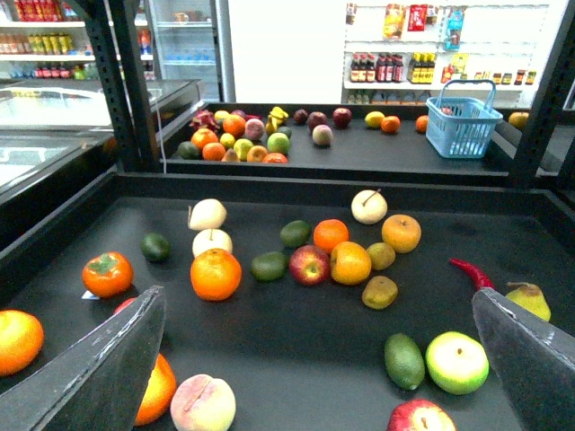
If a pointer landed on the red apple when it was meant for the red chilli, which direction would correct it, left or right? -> Right
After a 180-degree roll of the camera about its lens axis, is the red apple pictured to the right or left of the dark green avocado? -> Right
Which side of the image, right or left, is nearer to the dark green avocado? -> Right
